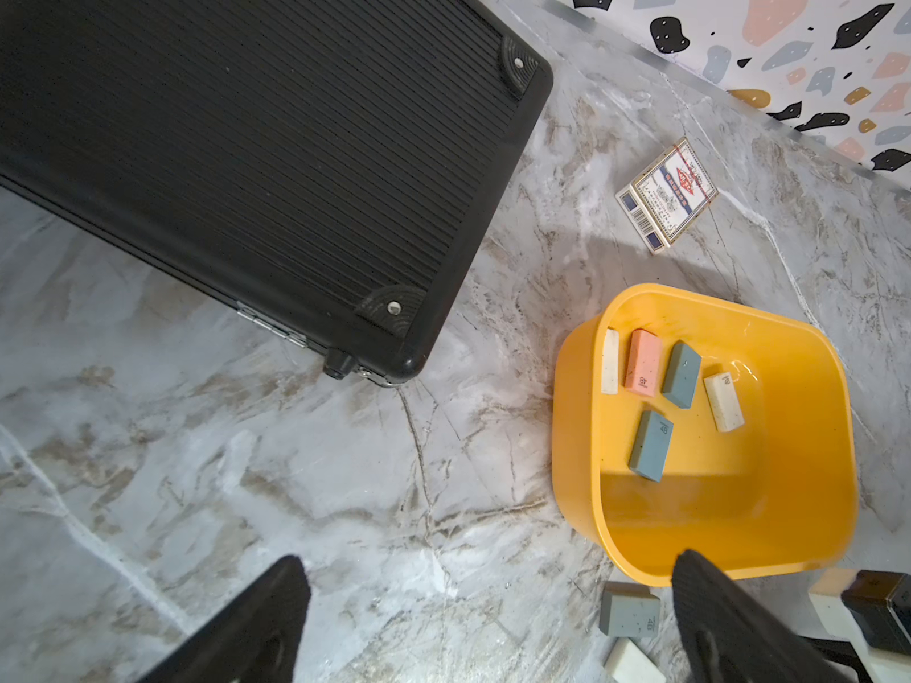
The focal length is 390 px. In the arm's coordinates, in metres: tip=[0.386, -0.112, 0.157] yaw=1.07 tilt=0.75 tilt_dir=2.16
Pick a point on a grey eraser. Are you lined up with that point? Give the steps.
Grey eraser: pixel (631, 605)
Spot straight below the gripper: (392, 490)
Gap right in the picture ≈ 0.163 m
Gap up in the picture ≈ -0.079 m
Picture right, in the arm's axes = (cos(yaw), sin(yaw)) = (cos(1.07), sin(1.07)) = (0.480, 0.877)
Picture up, in the arm's axes = (-sin(yaw), cos(yaw)) = (-0.877, 0.480)
Move = gap right × picture right + gap up × picture up = 0.163 × (0.480, 0.877) + (-0.079) × (-0.877, 0.480) = (0.148, 0.105) m
Target = tip + move = (0.386, -0.112) + (0.148, 0.105) = (0.534, -0.007) m
Length of the move = √(0.148² + 0.105²) = 0.181 m
Lined up (within 0.02 m)? 0.181 ≥ 0.02, so no
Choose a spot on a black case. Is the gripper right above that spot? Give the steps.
Black case: pixel (286, 145)
Spot straight below the gripper: (392, 490)
Gap right in the picture ≈ -0.063 m
Gap up in the picture ≈ 0.149 m
Picture right, in the arm's axes = (cos(yaw), sin(yaw)) = (cos(1.07), sin(1.07)) = (0.480, 0.877)
Picture up, in the arm's axes = (-sin(yaw), cos(yaw)) = (-0.877, 0.480)
Move = gap right × picture right + gap up × picture up = -0.063 × (0.480, 0.877) + 0.149 × (-0.877, 0.480) = (-0.161, 0.016) m
Target = tip + move = (0.386, -0.112) + (-0.161, 0.016) = (0.225, -0.096) m
Length of the move = √((-0.161)² + 0.016²) = 0.162 m
Lined up (within 0.02 m)? 0.162 ≥ 0.02, so no
